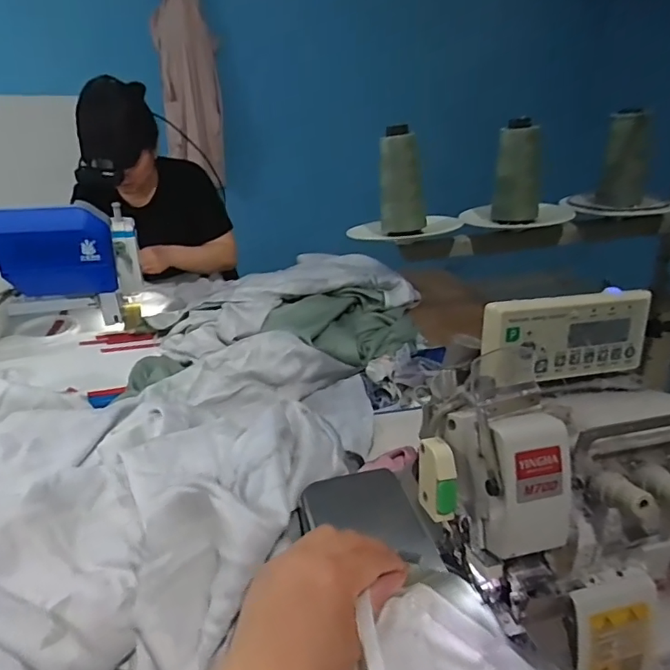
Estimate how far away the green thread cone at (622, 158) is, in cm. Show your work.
Edge pixels: (637, 108), (617, 208)
True span: about 10.9 cm
Apparent span = sqrt((637 - 617)^2 + (208 - 108)^2) = 102 px
Focal length: about 520 px
Distance from the camera = focal length * true span / apparent span = 520 * 10.9 / 102 = 55.6 cm
